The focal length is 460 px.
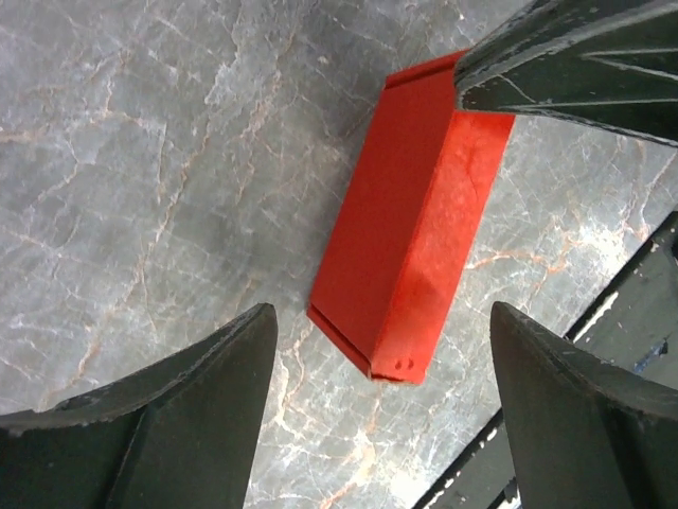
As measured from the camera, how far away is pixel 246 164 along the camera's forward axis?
0.748 ft

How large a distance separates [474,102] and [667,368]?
0.980 ft

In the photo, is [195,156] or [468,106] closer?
[468,106]

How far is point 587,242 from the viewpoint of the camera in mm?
281

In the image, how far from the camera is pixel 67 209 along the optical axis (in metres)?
0.215

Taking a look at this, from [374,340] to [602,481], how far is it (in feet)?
0.349

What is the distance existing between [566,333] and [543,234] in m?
0.072

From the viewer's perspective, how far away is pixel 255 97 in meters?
0.224

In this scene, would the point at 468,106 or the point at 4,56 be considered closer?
the point at 468,106

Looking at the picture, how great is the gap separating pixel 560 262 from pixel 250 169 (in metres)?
0.196

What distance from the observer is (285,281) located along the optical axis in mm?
242

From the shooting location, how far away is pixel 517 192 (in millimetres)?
264

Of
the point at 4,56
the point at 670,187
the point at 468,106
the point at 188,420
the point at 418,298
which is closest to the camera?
the point at 188,420

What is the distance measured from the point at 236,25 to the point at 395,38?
0.257 ft

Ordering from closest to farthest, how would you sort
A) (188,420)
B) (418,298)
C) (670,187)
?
(188,420) < (418,298) < (670,187)

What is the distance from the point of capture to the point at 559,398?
0.085 m

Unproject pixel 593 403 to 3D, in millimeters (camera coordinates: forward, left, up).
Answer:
(71, -42, -24)

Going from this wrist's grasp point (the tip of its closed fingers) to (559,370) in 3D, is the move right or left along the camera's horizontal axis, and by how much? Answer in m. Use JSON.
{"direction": "right", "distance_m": 0.030}

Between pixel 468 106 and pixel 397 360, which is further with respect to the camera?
pixel 397 360

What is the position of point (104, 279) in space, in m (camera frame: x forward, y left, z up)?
(0.223, 0.107, -0.012)

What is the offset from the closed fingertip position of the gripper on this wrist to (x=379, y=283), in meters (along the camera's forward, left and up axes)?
(0.030, -0.002, 0.008)

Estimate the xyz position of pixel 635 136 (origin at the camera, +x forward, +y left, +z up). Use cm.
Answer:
(12.7, -8.8, 3.5)

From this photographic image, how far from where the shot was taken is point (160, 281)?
0.749 feet

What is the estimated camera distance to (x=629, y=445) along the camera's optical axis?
60mm

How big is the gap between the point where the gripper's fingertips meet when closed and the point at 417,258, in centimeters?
2.9

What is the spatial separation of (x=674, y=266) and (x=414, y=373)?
24.7 centimetres

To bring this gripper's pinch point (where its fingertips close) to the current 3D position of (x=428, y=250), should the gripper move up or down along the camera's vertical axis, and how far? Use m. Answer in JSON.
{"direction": "up", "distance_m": 0.020}
